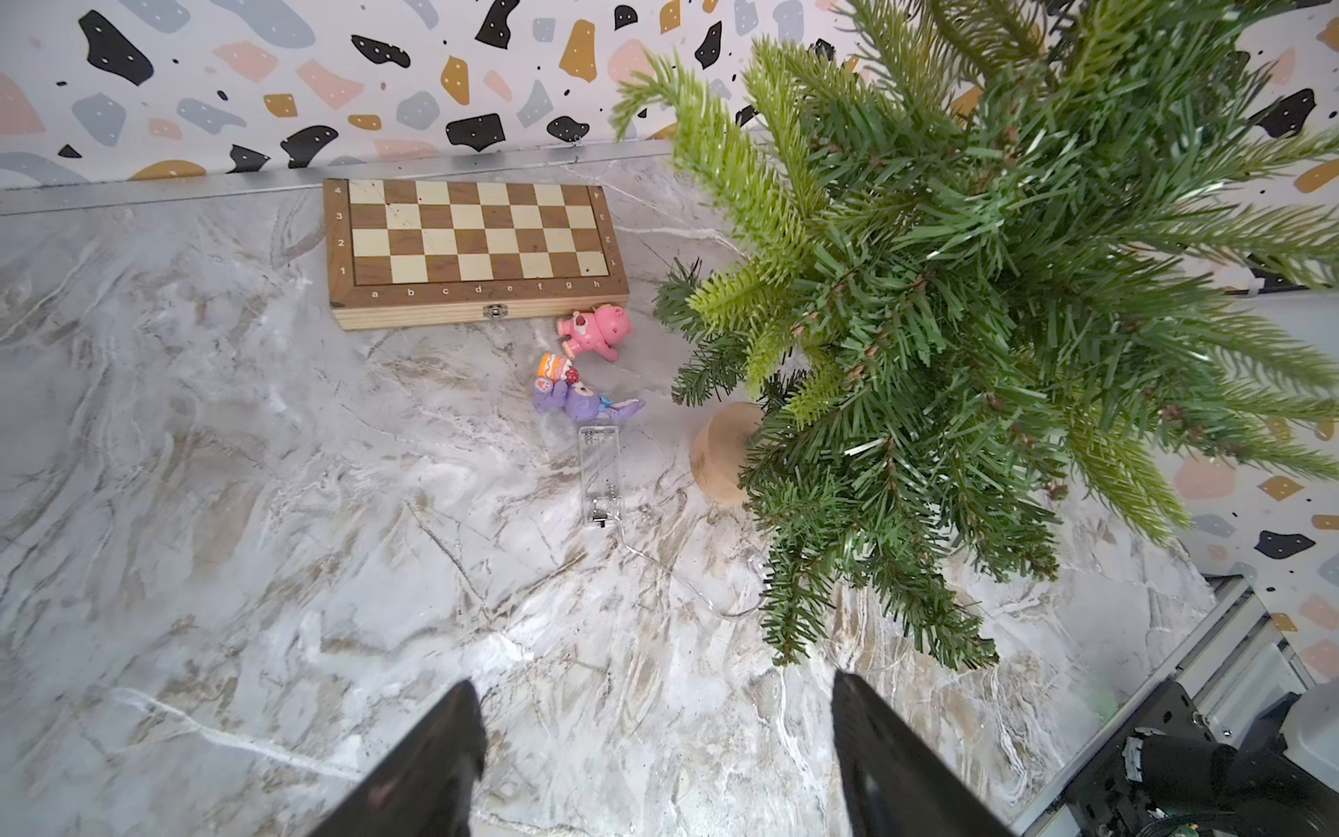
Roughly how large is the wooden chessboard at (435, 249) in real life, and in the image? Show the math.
Physical size ≈ 23.4 cm
Opposite edges: (328, 254), (616, 243)
Size in the image = √((616 − 328)² + (254 − 243)²) = 288 px
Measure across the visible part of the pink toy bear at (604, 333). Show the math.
Physical size ≈ 6.5 cm
Opposite edges: (562, 344), (632, 327)
Size in the image = √((632 − 562)² + (344 − 327)²) = 72 px
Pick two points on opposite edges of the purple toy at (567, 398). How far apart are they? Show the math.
Physical size ≈ 8.0 cm
Opposite edges: (533, 389), (629, 416)
Size in the image = √((629 − 533)² + (416 − 389)²) = 100 px
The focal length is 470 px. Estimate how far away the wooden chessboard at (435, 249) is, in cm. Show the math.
Depth = focal length × physical size ÷ size in the image = 470 × 23.4 ÷ 288 = 38.2 cm
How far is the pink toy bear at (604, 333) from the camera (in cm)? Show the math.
Depth = focal length × physical size ÷ size in the image = 470 × 6.5 ÷ 72 = 42.4 cm
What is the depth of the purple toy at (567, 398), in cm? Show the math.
Depth = focal length × physical size ÷ size in the image = 470 × 8.0 ÷ 100 = 37.6 cm
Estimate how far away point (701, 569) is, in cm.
39.6
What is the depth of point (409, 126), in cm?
44.0
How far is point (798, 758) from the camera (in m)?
0.37
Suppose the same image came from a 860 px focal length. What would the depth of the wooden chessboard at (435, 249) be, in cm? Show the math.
Depth = focal length × physical size ÷ size in the image = 860 × 23.4 ÷ 288 = 69.9 cm
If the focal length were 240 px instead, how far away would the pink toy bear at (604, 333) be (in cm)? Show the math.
Depth = focal length × physical size ÷ size in the image = 240 × 6.5 ÷ 72 = 21.7 cm
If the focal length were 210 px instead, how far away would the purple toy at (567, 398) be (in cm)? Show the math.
Depth = focal length × physical size ÷ size in the image = 210 × 8.0 ÷ 100 = 16.8 cm
